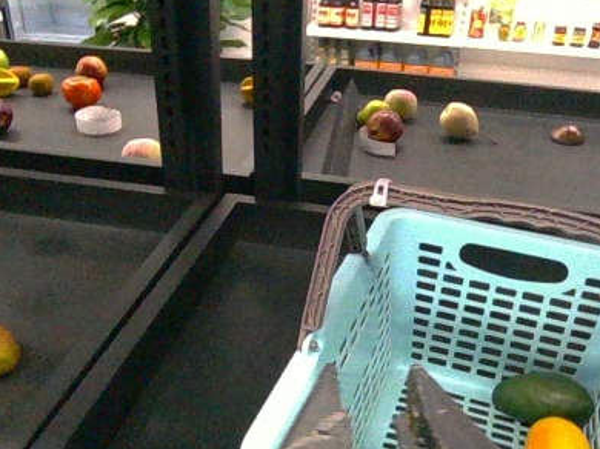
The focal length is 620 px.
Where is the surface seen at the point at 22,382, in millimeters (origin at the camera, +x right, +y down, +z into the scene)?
(-312, 178, 689)

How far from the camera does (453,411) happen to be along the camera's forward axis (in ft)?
0.28

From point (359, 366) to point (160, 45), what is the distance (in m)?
0.56

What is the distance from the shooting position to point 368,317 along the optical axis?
575mm

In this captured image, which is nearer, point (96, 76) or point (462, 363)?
point (462, 363)

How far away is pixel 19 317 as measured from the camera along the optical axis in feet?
2.61

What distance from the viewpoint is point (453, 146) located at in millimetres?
1404

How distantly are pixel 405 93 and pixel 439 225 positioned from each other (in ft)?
3.26

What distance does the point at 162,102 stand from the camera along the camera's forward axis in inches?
36.39

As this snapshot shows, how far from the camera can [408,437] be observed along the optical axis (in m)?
0.09

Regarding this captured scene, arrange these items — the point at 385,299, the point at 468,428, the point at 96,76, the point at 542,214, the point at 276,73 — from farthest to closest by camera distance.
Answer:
the point at 96,76
the point at 276,73
the point at 385,299
the point at 542,214
the point at 468,428

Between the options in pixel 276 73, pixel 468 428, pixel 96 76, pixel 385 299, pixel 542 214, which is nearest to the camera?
pixel 468 428

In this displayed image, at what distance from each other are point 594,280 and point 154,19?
657mm

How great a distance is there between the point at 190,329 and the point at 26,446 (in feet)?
0.88

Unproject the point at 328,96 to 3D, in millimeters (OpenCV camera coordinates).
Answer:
(76, -334, 1623)

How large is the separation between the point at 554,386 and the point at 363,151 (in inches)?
32.69

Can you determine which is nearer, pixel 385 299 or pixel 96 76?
pixel 385 299

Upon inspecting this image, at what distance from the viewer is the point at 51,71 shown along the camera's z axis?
1821 millimetres

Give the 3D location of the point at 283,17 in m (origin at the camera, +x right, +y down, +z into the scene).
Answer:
(-0.022, -0.284, 0.858)

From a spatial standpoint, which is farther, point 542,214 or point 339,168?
point 339,168

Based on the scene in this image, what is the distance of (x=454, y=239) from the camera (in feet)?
2.06

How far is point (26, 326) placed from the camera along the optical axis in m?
0.78

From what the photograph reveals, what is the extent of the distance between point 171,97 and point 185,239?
21.2 centimetres
